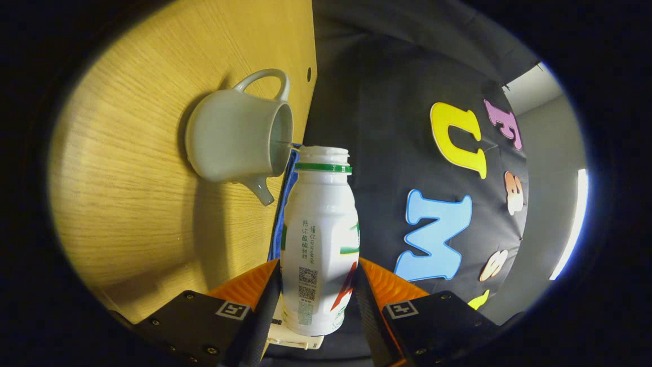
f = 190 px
Q: Are the camera and pixel [264, 131] separated by more than 19 cm?
A: No
Q: How far off is pixel [309, 104] from whoever took this picture?
A: The camera is 56.8 cm from pixel [309, 104].
Q: Which has more distance from the camera: pixel [297, 211] or pixel [376, 315]?
A: Pixel [297, 211] sits farther back.
Q: Estimate depth: pixel [313, 244].
A: Roughly 9.5 cm.
Q: From where the camera stands, is pixel [395, 80] or pixel [198, 133] closer?
A: Pixel [198, 133], I think.
Q: Between pixel [198, 133] and pixel [395, 80], what's the distance?
A: It comes to 76.4 cm.
